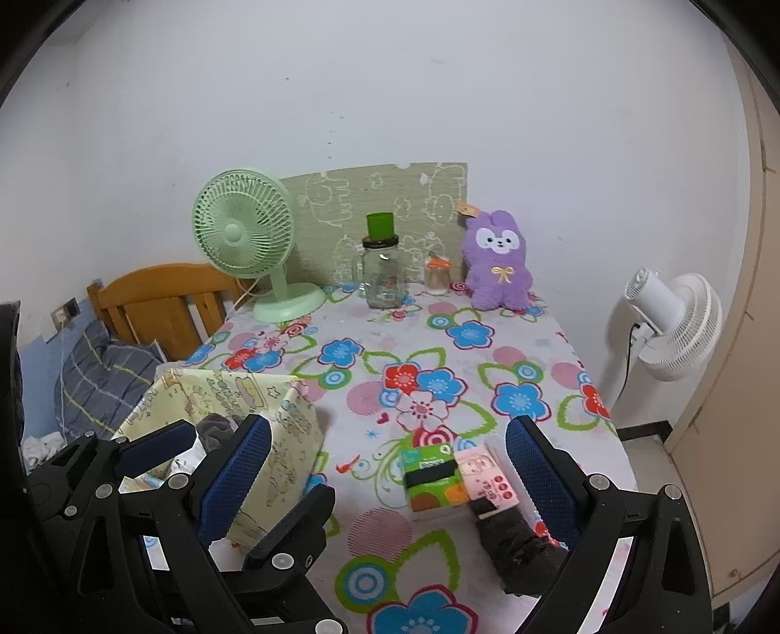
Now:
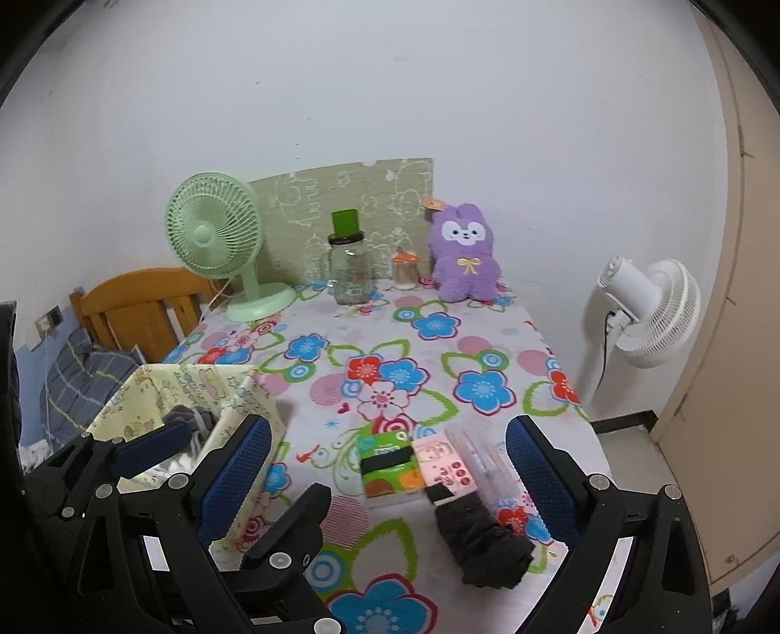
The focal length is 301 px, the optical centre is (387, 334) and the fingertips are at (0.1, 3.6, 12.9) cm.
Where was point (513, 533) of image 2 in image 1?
[552, 545]
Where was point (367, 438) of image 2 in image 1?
[411, 450]
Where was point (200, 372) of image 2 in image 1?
[236, 380]
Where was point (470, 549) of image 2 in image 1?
[512, 560]
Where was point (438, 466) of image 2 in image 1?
[481, 480]
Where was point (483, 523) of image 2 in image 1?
[524, 535]
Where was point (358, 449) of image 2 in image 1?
[401, 462]
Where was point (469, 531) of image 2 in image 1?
[512, 543]
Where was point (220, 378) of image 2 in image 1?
[258, 387]
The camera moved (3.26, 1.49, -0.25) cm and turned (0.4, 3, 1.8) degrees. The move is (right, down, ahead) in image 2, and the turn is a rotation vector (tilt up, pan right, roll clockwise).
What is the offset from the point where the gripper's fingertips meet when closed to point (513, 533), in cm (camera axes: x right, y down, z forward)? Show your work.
Same point in image 1: (552, 545)
Lens distortion: too large to triangulate
Depth by eye ≈ 16.8 cm
Right of the camera ≈ 9.1 cm
Down from the camera ≈ 14.4 cm
Offset = (right, down, depth) − fingertips = (9.1, 14.4, 16.8) − (0.1, 3.6, 12.9) = (9.0, 10.8, 3.9) cm
Between the fingers? no
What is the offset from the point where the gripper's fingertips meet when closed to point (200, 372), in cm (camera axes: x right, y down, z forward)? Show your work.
Same point in image 1: (236, 380)
Lens distortion: too large to triangulate
Depth by eye ≈ 28.9 cm
Right of the camera ≈ -21.1 cm
Down from the camera ≈ 4.4 cm
Offset = (right, down, depth) − fingertips = (-21.1, 4.4, 28.9) − (0.1, 3.6, 12.9) = (-21.2, 0.8, 16.0) cm
Between the fingers? no
